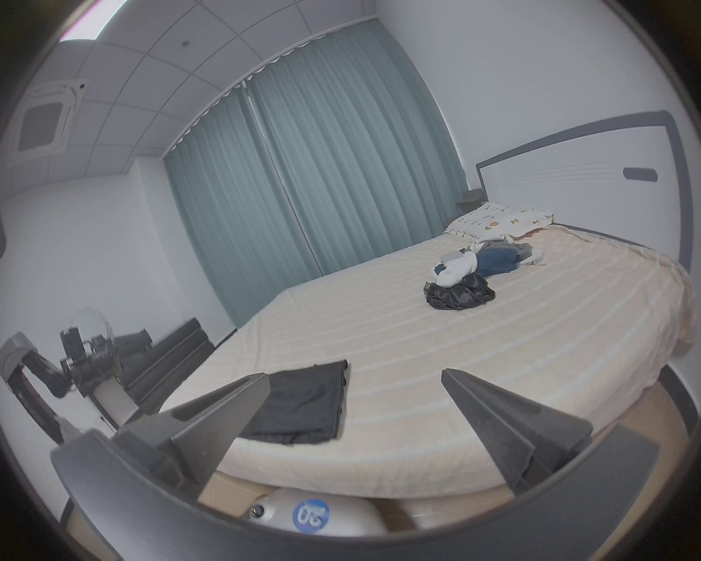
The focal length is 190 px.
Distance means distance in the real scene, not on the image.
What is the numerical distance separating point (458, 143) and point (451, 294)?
1.607 meters

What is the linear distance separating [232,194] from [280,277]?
1.118 metres

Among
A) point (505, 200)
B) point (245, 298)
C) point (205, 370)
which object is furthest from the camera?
point (245, 298)

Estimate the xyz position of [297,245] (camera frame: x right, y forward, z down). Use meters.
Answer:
(-0.555, 1.957, -0.374)

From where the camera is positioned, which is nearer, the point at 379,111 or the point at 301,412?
the point at 301,412

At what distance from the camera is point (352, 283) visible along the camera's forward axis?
1.193m

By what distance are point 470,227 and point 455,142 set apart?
3.356 feet

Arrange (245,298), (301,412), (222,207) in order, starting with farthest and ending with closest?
(245,298), (222,207), (301,412)

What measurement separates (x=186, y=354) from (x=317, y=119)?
2902mm

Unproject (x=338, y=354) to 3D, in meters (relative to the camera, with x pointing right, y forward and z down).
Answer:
(-0.034, 0.566, 0.229)

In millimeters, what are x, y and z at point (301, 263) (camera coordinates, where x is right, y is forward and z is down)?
(-524, 2019, -192)

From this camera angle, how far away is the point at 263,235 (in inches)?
77.15

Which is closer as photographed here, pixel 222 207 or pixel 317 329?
pixel 317 329

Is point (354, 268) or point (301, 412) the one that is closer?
point (301, 412)

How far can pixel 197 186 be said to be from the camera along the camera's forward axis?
72.52 inches

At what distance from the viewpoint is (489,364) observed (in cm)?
31.7

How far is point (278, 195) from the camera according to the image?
1.791 metres

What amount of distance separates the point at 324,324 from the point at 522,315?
0.700 metres

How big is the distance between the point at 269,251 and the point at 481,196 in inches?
84.89

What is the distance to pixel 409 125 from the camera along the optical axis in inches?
55.09

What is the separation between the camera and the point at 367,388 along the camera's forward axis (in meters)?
0.402

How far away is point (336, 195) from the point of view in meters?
1.736

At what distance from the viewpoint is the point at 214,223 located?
6.515 feet
